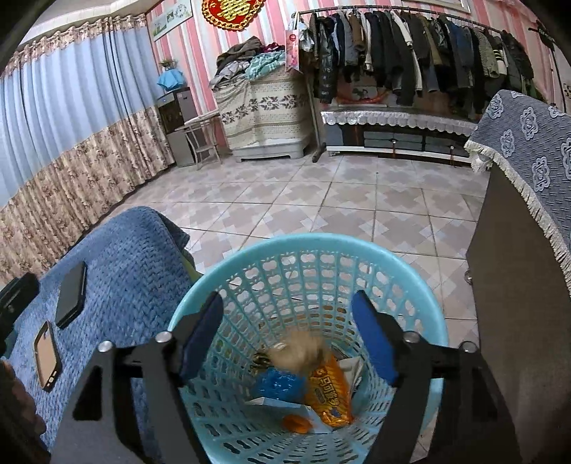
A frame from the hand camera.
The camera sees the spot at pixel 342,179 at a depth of 1.43 m.
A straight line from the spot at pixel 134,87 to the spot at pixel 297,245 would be 3.07 m long.
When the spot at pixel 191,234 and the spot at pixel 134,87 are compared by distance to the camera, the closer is the spot at pixel 191,234.
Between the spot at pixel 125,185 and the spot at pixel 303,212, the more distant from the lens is the spot at pixel 125,185.
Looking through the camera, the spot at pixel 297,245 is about 0.25 m away.
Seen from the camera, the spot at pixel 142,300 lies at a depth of 0.22 m.
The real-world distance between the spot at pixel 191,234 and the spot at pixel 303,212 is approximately 0.67 m.
